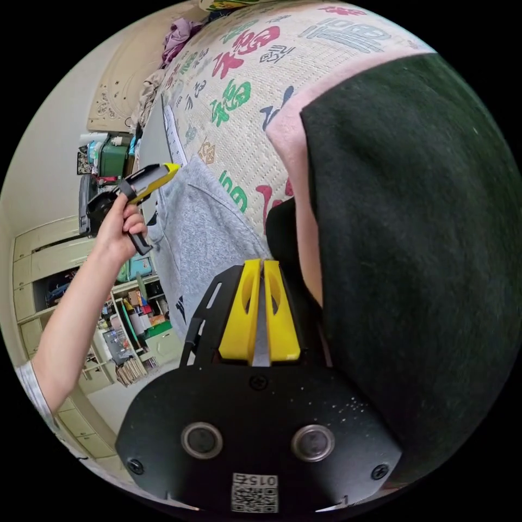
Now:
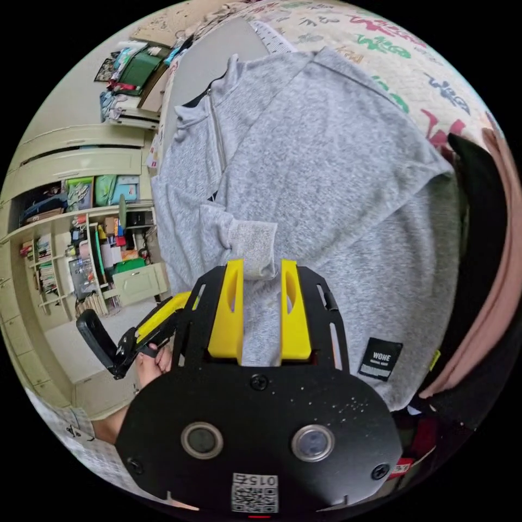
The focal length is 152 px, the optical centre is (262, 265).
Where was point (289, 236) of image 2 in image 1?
hidden
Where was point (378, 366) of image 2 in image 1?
hidden
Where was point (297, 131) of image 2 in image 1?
[197, 256]
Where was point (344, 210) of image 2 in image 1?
hidden
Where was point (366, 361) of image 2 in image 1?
hidden
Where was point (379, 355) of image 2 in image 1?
hidden
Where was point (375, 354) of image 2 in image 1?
hidden
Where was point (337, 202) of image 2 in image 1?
hidden
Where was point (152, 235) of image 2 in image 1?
hidden
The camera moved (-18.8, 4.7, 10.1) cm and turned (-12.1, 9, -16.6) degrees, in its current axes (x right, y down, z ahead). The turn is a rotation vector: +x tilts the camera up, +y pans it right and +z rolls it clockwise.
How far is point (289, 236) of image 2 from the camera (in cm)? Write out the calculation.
Same point in image 1: hidden, so can't triangulate
Estimated depth ≈ 18.1 cm
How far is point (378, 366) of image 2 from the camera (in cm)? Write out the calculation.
Same point in image 1: hidden, so can't triangulate
Estimated depth ≈ 15.1 cm
